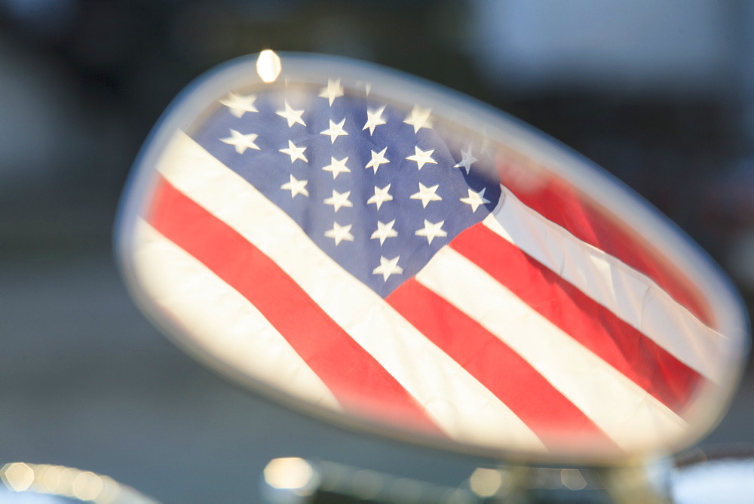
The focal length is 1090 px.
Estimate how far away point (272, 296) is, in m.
0.246
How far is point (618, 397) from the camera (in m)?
0.237
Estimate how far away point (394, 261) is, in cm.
25.0
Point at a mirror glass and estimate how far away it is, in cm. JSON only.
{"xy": [424, 266], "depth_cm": 25.3}
